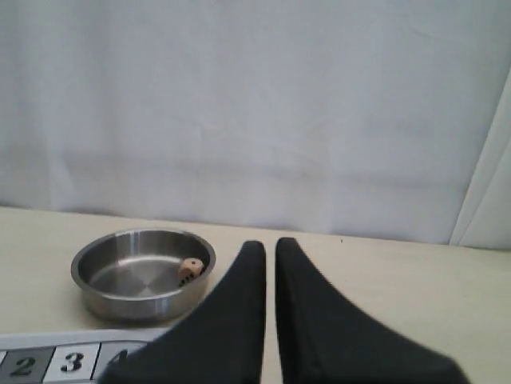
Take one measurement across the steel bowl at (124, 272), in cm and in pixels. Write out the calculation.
True size: about 16.0 cm
Edges: (72, 275), (208, 275)
Apparent size = 208 - 72 = 136 px
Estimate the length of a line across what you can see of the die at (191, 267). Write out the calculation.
True size: about 3.6 cm
Edges: (178, 276), (201, 261)
Apparent size = sqrt((201 - 178)^2 + (276 - 261)^2) = 27 px
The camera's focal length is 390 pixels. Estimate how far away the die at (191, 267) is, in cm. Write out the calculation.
Distance = focal length * true size / apparent size = 390 * 3.6 / 27 = 52.0 cm
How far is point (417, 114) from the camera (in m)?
0.654
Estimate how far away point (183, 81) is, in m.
0.654
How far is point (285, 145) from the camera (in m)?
0.685
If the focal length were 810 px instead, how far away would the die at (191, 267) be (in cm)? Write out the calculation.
Distance = focal length * true size / apparent size = 810 * 3.6 / 27 = 108.0 cm
